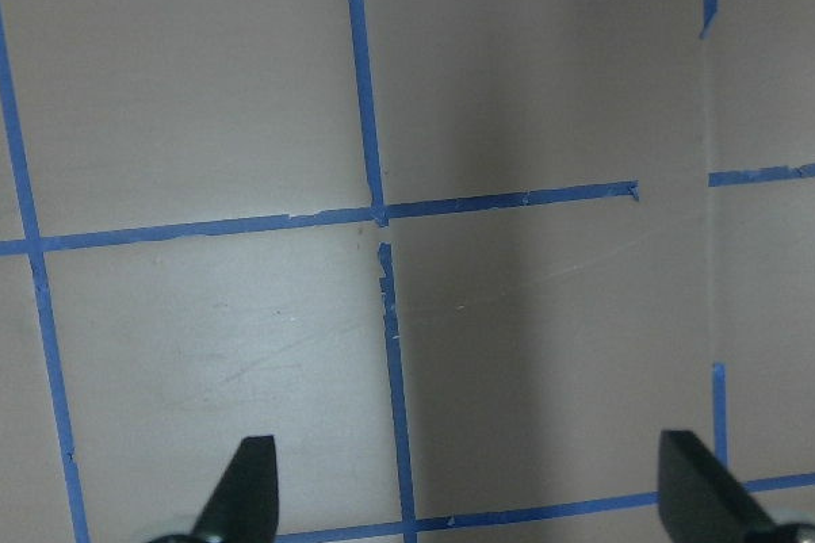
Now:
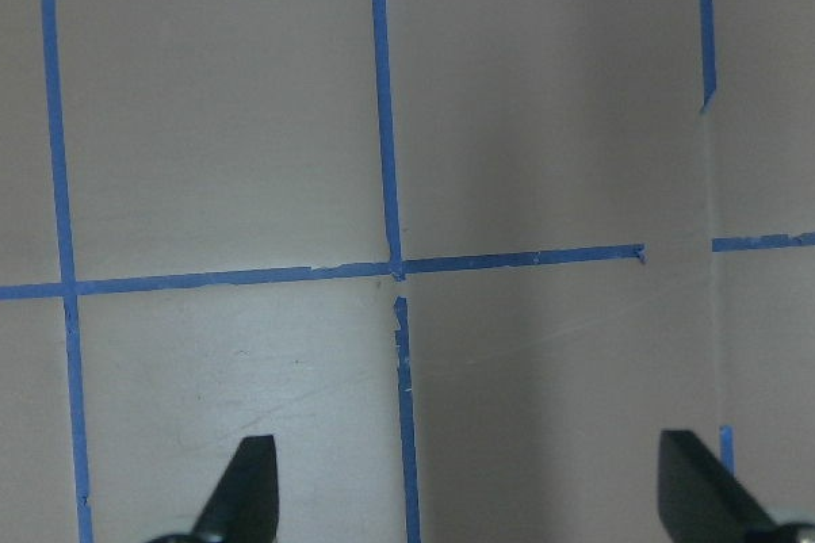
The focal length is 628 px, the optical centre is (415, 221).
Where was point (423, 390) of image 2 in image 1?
[410, 337]
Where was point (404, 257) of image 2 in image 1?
[386, 202]
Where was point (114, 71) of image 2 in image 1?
[62, 7]
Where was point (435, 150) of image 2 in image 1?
[416, 86]
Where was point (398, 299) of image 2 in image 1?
[382, 246]
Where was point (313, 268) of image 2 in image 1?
[291, 216]
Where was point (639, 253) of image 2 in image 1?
[633, 191]
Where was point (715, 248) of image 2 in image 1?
[712, 183]
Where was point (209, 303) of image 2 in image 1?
[183, 256]
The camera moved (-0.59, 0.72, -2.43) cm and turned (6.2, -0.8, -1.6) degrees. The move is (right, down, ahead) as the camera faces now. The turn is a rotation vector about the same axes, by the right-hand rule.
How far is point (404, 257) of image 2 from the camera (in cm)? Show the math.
Match in image 1: (386, 202)
Lens distortion: small
Without the rotation = (386, 202) rotated by (-6.2, 0.8, 1.6) degrees = (394, 269)
Shift in y = 269 − 257 = 12 px
Pixels from centre = 269 − 221 = 48 px
Depth = (focal length × move down − pixels from centre × move ahead) ÷ shift = (628 × 0.72 − 48 × (-2.43)) ÷ 12 = (452.16 − (-116.64)) ÷ 12 = 568.8 ÷ 12 = 47.4 cm
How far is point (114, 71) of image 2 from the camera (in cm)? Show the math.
Match in image 1: (62, 7)
Lens distortion: small
Without the rotation = (62, 7) rotated by (-6.2, 0.8, 1.6) degrees = (89, 73)
Shift in x = 89 − 114 = -25 px
Pixels from centre = 89 − 415 = -326 px
Depth = (focal length × move right − pixels from centre × move ahead) ÷ shift = (628 × (-0.59) − (-326) × (-2.43)) ÷ (-25) = (-370.52 − 792.18) ÷ (-25) = -1162.7 ÷ (-25) = 46.5 cm
